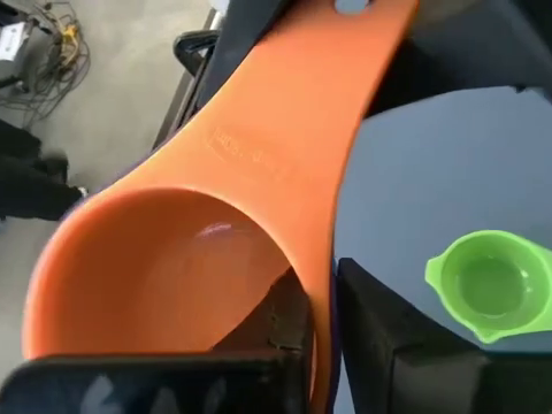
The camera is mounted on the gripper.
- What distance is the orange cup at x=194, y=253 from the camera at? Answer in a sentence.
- In camera coordinates, the orange cup at x=194, y=253 has a depth of 0.122 meters.
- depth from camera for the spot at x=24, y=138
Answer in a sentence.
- In this image, the depth of the spot at x=24, y=138 is roughly 2.157 meters.
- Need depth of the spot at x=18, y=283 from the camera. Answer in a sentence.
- Along the camera's viewing axis, the spot at x=18, y=283 is 1.945 meters out.
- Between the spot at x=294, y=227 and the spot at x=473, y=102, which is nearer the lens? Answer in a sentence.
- In the depth comparison of the spot at x=473, y=102 and the spot at x=294, y=227, the closer one is the spot at x=294, y=227.
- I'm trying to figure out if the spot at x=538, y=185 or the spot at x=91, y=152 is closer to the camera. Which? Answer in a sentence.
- Of the spot at x=538, y=185 and the spot at x=91, y=152, the shallower in depth is the spot at x=538, y=185.
